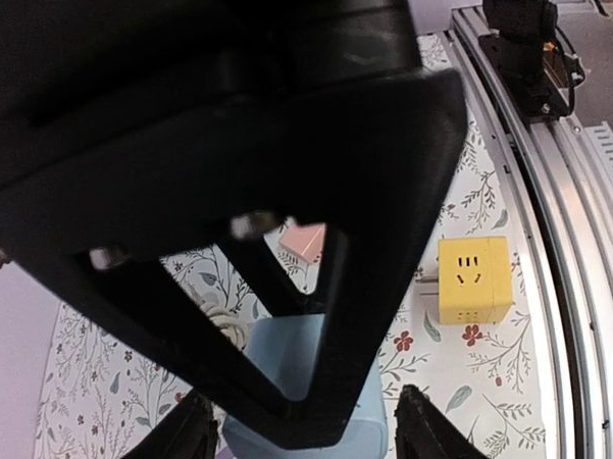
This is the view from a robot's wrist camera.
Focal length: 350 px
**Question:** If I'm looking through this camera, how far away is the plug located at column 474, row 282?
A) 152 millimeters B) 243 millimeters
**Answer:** B)

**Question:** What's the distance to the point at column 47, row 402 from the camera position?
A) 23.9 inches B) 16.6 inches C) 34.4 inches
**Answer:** B)

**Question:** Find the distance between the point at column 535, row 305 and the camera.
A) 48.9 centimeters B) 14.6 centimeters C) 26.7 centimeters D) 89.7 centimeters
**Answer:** C)

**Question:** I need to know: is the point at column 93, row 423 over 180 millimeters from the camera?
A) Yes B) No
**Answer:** A)

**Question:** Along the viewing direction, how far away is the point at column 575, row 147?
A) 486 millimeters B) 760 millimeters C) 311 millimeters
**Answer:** C)

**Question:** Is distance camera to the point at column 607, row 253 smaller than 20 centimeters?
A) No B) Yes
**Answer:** A)

